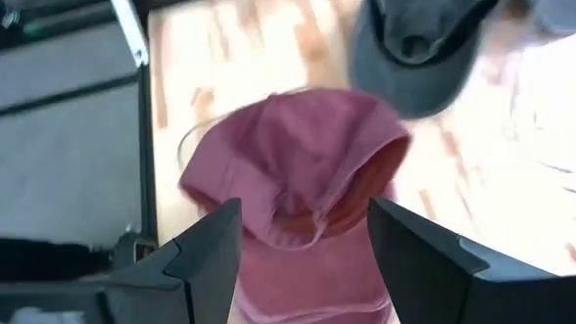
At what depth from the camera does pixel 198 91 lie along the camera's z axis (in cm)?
47.2

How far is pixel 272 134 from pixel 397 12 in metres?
0.300

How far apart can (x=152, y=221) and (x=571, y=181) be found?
0.497 m

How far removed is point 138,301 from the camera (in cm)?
4.2

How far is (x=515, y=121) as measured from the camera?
15.70 inches

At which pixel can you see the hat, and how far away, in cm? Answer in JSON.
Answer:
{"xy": [302, 171], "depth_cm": 29.8}

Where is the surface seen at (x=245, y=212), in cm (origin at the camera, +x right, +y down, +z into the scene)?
(-3.7, 4.3, 27.3)

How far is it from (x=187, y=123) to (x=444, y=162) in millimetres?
343

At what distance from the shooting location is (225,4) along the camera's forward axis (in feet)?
1.747

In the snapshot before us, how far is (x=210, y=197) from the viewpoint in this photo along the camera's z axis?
25.0cm

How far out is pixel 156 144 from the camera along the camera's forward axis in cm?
44.6

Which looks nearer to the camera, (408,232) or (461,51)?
(408,232)

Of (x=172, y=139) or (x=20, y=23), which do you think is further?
(x=20, y=23)

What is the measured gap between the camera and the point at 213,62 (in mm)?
489

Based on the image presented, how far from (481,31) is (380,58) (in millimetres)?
118

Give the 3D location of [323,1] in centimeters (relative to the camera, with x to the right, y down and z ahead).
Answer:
(5.7, -25.7, 51.0)

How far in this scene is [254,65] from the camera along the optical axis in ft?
1.568
